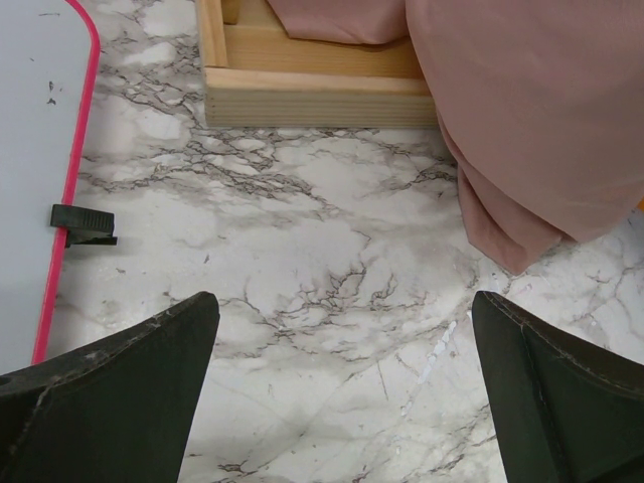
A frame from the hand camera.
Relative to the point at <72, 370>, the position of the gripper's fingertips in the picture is higher.
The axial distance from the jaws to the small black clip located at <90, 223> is 9.2 cm.
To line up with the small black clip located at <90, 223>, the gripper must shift left.
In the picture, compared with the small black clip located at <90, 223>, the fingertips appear lower.
